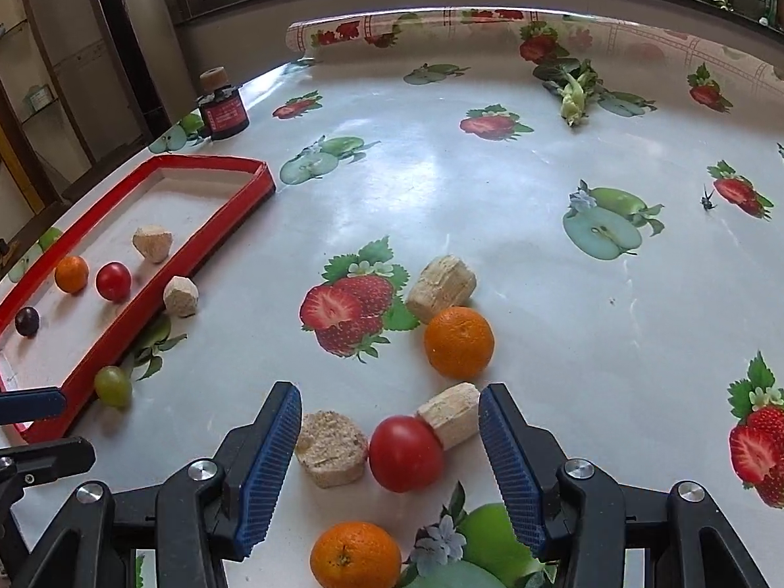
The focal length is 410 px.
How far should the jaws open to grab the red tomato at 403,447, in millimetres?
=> In reality, the red tomato at 403,447 is 30 millimetres wide.
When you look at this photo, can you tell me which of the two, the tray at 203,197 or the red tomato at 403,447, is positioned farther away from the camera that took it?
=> Between the tray at 203,197 and the red tomato at 403,447, the one lying at greater depth is the tray.
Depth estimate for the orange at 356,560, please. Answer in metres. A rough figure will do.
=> The orange at 356,560 appears at a camera distance of 0.12 metres.
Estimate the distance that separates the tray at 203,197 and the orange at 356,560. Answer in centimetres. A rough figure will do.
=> The real-world distance between the tray at 203,197 and the orange at 356,560 is approximately 35 centimetres.
